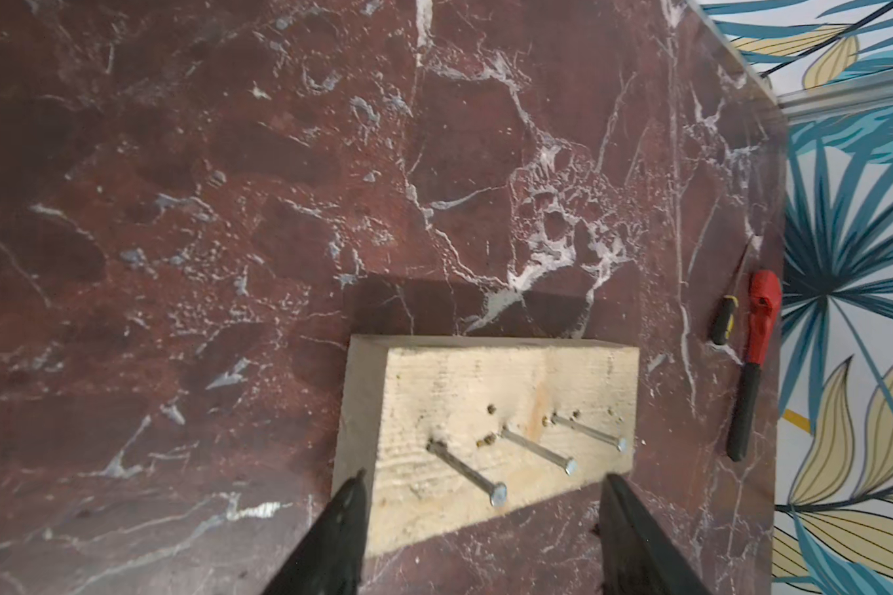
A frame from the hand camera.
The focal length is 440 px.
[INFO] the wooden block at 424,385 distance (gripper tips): 4 in
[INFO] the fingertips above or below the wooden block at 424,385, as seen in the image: below
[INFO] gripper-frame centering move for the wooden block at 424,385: left 1 in and down 2 in
